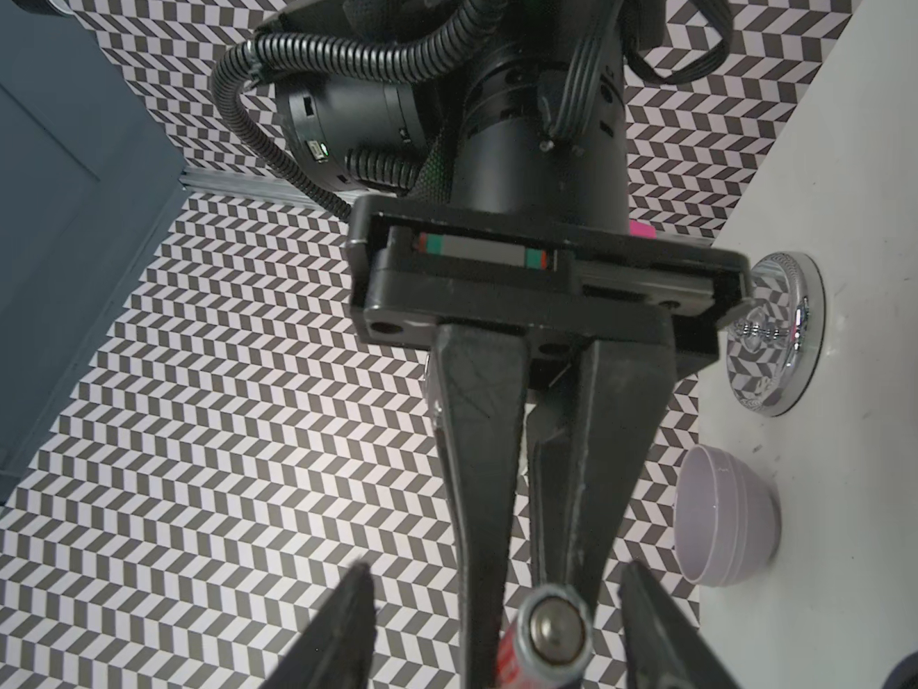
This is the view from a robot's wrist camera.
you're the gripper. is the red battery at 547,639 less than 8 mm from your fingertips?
No

